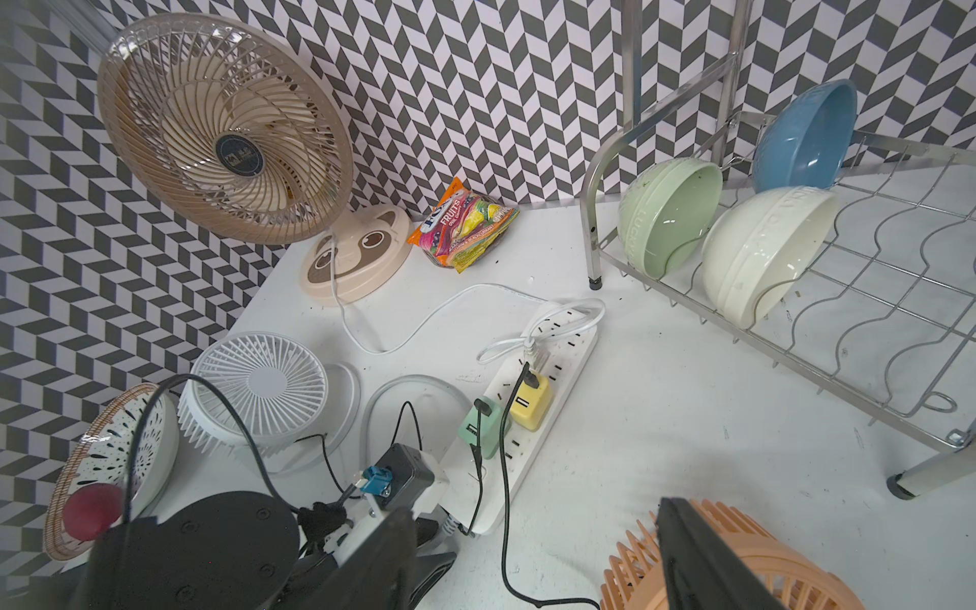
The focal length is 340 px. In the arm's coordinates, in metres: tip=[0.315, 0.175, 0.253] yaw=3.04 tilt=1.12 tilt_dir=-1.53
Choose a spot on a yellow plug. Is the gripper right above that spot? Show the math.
Yellow plug: pixel (530, 404)
Spot straight below the gripper: (585, 558)
Gap right in the picture ~ -0.033 m
Gap up in the picture ~ 0.112 m
Picture right, in the arm's axes = (cos(yaw), sin(yaw)) = (cos(3.04), sin(3.04)) = (-0.995, 0.101)
Picture up, in the arm's axes = (-sin(yaw), cos(yaw)) = (-0.101, -0.995)
Move = gap right * picture right + gap up * picture up = -0.033 * (-0.995, 0.101) + 0.112 * (-0.101, -0.995) = (0.022, -0.115) m
New position = tip + move = (0.315, 0.175) + (0.022, -0.115) = (0.337, 0.060) m
Distance to move = sqrt(0.022**2 + (-0.115)**2) = 0.117 m
Lined up (within 0.02 m)? 0.117 >= 0.02, so no
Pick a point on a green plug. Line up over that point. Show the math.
Green plug: pixel (488, 427)
Spot straight below the gripper: (585, 558)
Gap right in the picture ~ -0.079 m
Gap up in the picture ~ 0.100 m
Picture right, in the arm's axes = (cos(yaw), sin(yaw)) = (cos(3.04), sin(3.04)) = (-0.995, 0.101)
Picture up, in the arm's axes = (-sin(yaw), cos(yaw)) = (-0.101, -0.995)
Move = gap right * picture right + gap up * picture up = -0.079 * (-0.995, 0.101) + 0.100 * (-0.101, -0.995) = (0.069, -0.107) m
New position = tip + move = (0.315, 0.175) + (0.069, -0.107) = (0.384, 0.068) m
Distance to move = sqrt(0.069**2 + (-0.107)**2) = 0.127 m
Lined up before moving (within 0.02 m)? 0.127 >= 0.02, so no
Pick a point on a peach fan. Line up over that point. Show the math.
Peach fan: pixel (801, 576)
Spot straight below the gripper: (585, 558)
Gap right in the picture ~ 0.116 m
Gap up in the picture ~ -0.012 m
Picture right, in the arm's axes = (cos(yaw), sin(yaw)) = (cos(3.04), sin(3.04)) = (-0.995, 0.101)
Picture up, in the arm's axes = (-sin(yaw), cos(yaw)) = (-0.101, -0.995)
Move = gap right * picture right + gap up * picture up = 0.116 * (-0.995, 0.101) + (-0.012) * (-0.101, -0.995) = (-0.114, 0.024) m
New position = tip + move = (0.315, 0.175) + (-0.114, 0.024) = (0.201, 0.199) m
Distance to move = sqrt((-0.114)**2 + 0.024**2) = 0.116 m
Lined up before moving (within 0.02 m)? 0.116 >= 0.02, so no
